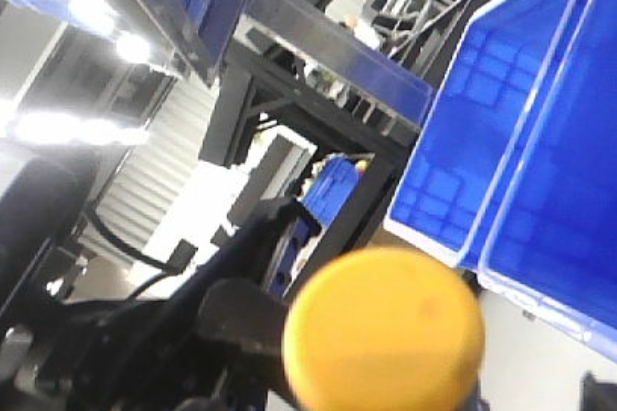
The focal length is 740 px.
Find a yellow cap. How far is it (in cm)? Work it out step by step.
Location: (383, 333)
Opposite edges: (283, 346), (483, 346)
Apparent size = 483 - 283 = 200 px
True size ≈ 3.7 cm
Distance = focal length * true size / apparent size = 740 * 3.7 / 200 = 13.7 cm
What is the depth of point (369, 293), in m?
0.14
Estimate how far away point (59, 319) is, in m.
0.23
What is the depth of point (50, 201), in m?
0.21
